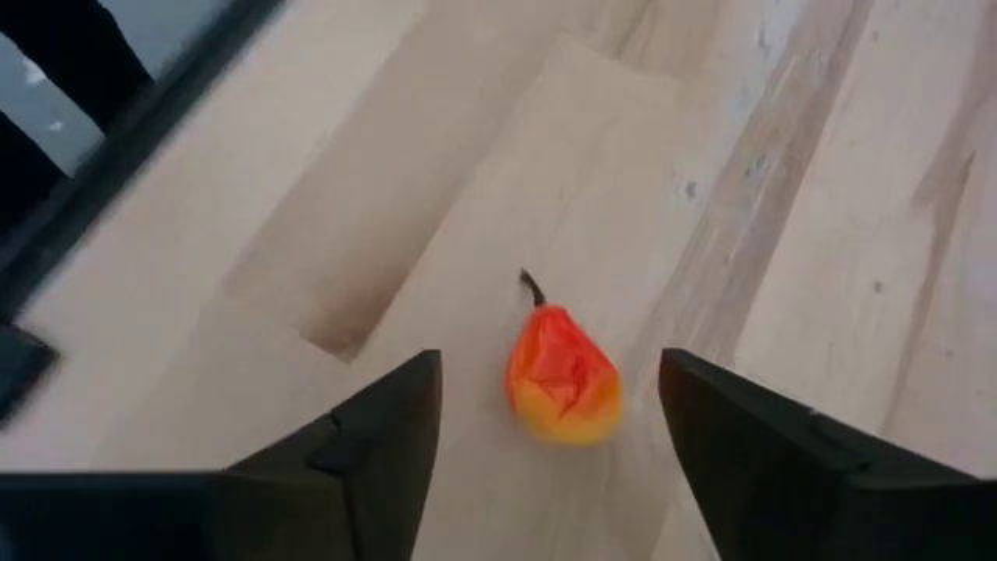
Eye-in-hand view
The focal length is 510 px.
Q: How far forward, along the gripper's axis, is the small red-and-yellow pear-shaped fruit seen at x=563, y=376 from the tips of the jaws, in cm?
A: 1.0 cm
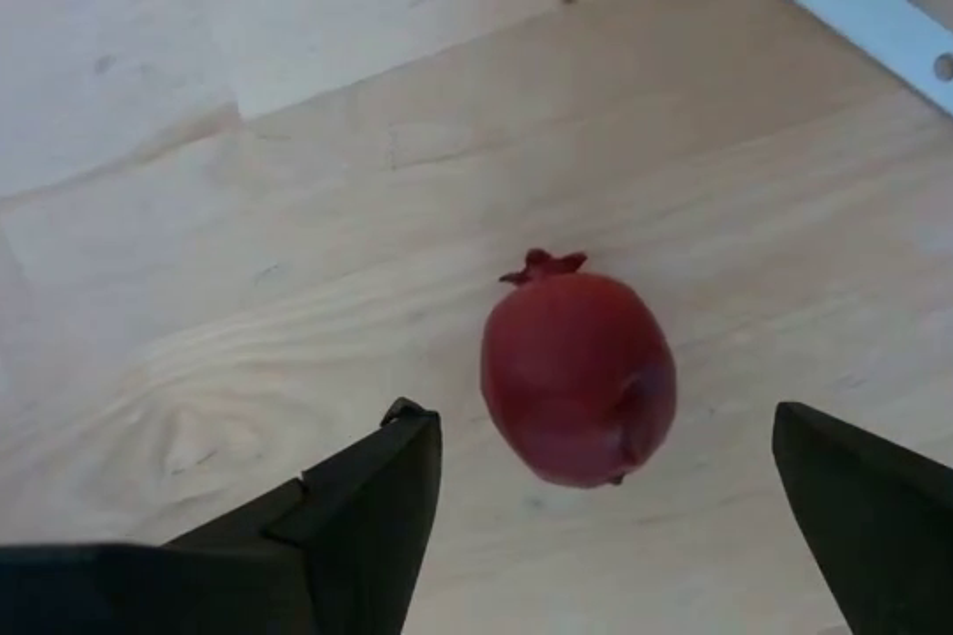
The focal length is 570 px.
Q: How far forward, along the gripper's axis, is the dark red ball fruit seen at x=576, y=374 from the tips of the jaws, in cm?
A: 1.3 cm
